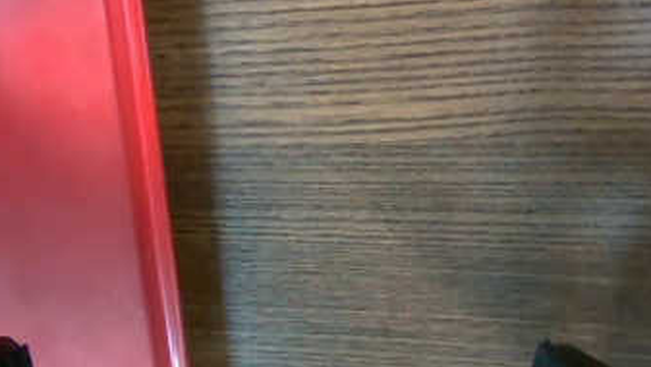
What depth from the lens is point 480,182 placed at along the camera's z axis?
16.9 cm

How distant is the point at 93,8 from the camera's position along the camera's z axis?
6.25 inches

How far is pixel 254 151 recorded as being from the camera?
0.17 m

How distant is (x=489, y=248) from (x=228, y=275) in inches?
2.90

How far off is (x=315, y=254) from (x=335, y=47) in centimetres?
5.8

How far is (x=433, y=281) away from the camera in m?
0.18

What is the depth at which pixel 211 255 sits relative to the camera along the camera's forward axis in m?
0.18

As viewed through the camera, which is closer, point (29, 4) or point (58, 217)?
point (29, 4)

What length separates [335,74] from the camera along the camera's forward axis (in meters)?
0.16

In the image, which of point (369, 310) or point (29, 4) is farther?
point (369, 310)

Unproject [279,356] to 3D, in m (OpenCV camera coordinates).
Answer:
(-0.014, 0.052, 0.191)

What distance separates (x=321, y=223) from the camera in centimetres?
17.6

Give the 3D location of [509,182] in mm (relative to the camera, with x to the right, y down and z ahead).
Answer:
(48, -1, 168)

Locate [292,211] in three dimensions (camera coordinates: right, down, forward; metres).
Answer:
(-0.009, 0.008, 0.175)

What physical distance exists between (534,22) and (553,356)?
0.09 metres

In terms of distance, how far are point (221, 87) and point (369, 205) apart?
0.05 metres

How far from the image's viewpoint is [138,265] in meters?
0.18

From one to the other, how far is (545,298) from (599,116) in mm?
52

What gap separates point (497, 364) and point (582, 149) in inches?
2.60

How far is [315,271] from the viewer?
0.18 meters
